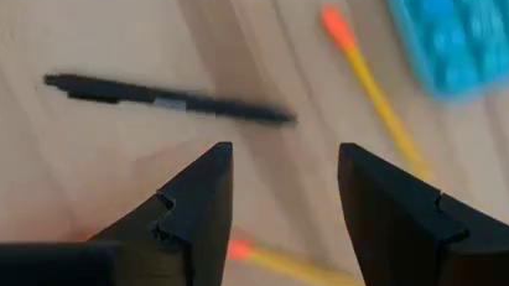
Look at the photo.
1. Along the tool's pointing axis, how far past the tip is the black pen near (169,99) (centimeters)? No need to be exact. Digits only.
12
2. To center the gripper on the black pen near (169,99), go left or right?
left
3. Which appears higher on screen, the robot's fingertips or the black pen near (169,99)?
the black pen near (169,99)
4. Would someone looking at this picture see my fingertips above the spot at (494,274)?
yes
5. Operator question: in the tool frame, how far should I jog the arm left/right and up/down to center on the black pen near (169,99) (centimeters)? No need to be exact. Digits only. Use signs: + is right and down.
-6, 3
